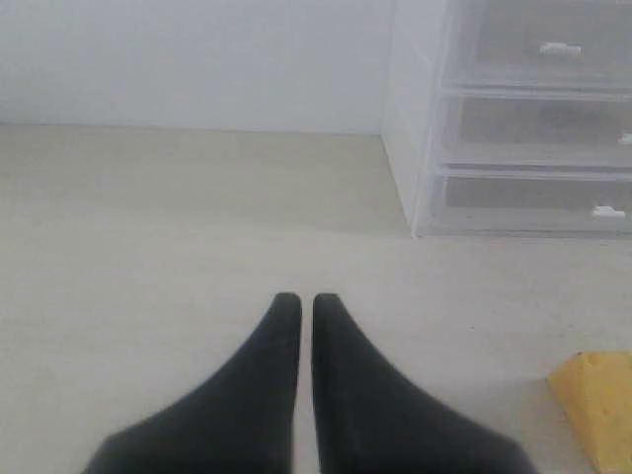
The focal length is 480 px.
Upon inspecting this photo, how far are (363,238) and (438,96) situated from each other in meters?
0.147

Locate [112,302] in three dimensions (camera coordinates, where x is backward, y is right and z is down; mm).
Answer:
(-383, -158, 68)

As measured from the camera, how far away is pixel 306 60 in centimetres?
61.8

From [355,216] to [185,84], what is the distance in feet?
1.001

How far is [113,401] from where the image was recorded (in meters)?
0.309

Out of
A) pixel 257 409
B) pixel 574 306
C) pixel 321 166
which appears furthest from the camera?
pixel 321 166

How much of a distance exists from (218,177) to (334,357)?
492mm

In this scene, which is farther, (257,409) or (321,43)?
(321,43)

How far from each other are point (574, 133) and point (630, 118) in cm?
4.6

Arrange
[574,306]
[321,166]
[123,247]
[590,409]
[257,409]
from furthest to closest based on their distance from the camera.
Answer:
[321,166]
[123,247]
[574,306]
[590,409]
[257,409]

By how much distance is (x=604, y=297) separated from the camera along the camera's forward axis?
405 millimetres

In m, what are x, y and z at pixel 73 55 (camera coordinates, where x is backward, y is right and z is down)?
(-0.618, -0.303, -0.201)

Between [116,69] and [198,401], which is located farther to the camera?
[116,69]

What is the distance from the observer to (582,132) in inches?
16.64

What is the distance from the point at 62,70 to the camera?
62.9 cm

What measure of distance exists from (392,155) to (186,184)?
0.794 ft

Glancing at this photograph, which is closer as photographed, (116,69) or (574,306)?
(574,306)

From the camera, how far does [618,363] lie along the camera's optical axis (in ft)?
0.981

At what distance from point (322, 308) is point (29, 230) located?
44.3 cm

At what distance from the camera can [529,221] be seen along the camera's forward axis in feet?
1.518

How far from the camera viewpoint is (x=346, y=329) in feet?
0.317

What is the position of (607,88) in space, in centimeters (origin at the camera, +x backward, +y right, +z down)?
(-40.3, 24.1, -10.4)

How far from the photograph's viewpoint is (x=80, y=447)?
0.283 metres
